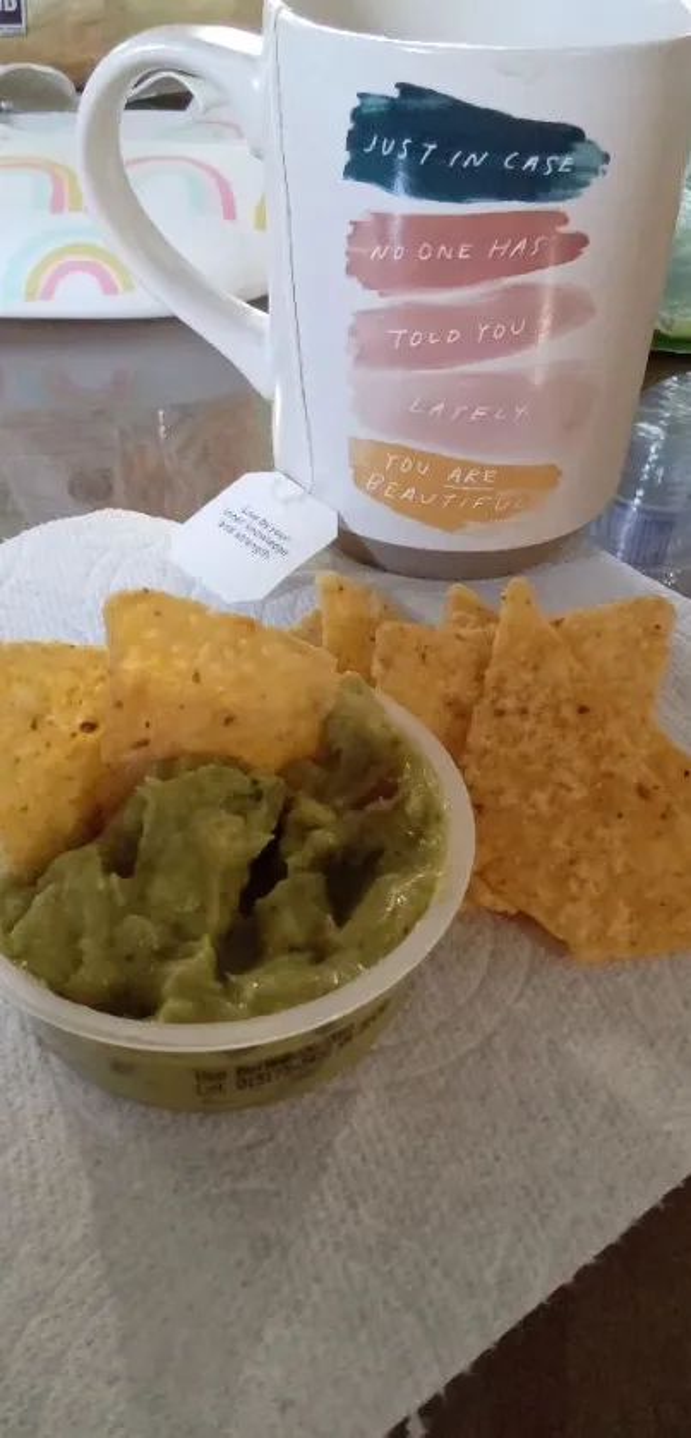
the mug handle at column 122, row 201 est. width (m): 0.042
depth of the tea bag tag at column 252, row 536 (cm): 49.3
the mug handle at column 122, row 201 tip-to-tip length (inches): 3.5
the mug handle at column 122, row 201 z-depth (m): 0.474
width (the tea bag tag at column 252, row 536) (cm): 2.7
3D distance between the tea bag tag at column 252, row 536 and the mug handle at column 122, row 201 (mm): 85
